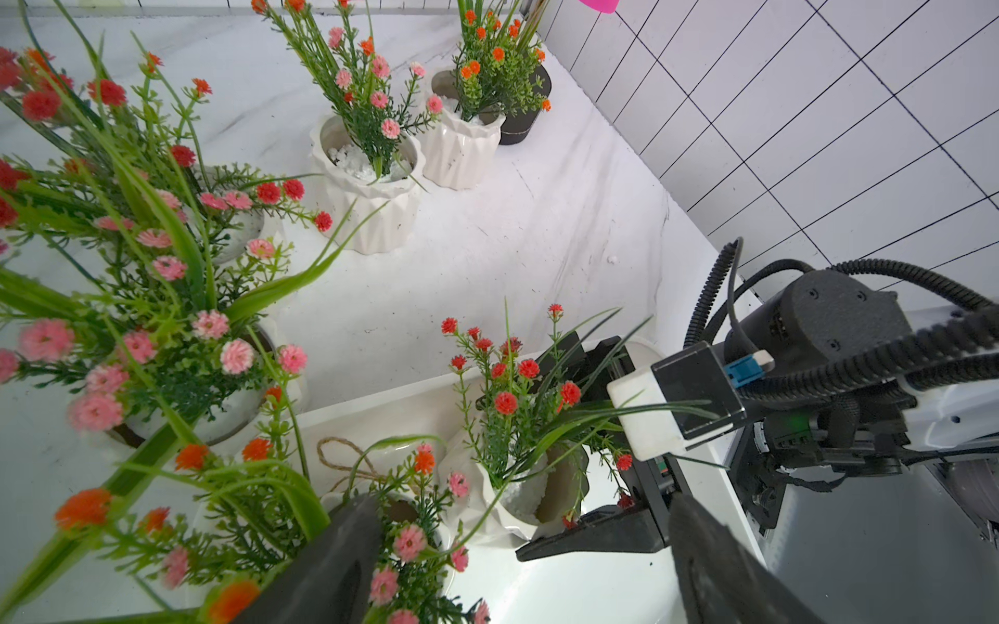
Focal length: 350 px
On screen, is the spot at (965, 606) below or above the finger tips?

Below.

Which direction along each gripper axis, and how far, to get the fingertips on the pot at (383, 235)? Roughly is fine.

12 cm to the left; 1 cm up; 24 cm forward.

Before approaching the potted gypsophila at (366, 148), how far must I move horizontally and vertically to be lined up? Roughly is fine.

11 cm to the left; 7 cm up.

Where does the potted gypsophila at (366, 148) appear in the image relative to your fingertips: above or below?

Above.

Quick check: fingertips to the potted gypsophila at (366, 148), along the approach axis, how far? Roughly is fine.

23 cm.

